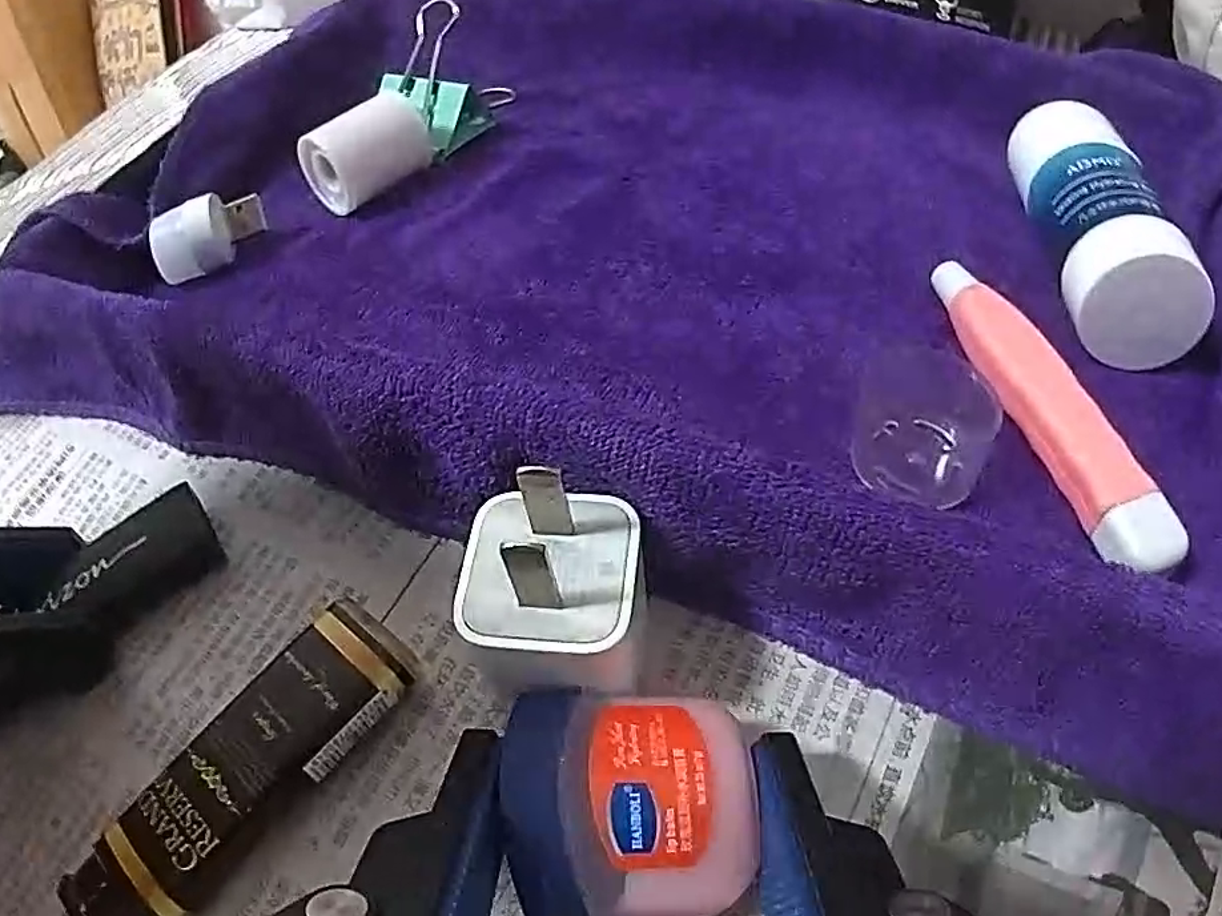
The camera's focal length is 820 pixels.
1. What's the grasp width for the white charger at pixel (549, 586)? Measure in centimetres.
around 2.7 centimetres
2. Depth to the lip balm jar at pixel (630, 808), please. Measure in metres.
around 0.105 metres
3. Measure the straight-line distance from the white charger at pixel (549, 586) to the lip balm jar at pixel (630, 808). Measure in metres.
around 0.034 metres
